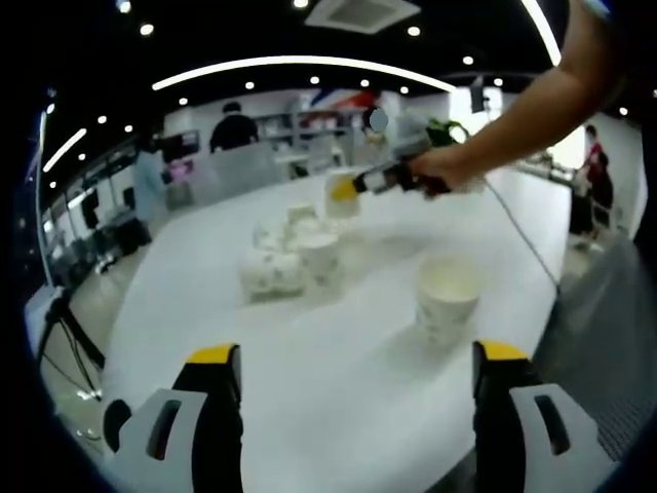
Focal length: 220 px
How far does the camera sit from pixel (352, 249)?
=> ~41.4 cm
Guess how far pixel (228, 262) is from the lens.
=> ~40.9 cm
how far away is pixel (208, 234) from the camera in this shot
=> ~56.4 cm
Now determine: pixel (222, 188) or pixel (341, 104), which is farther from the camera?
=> pixel (341, 104)
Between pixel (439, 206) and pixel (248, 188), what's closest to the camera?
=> pixel (439, 206)
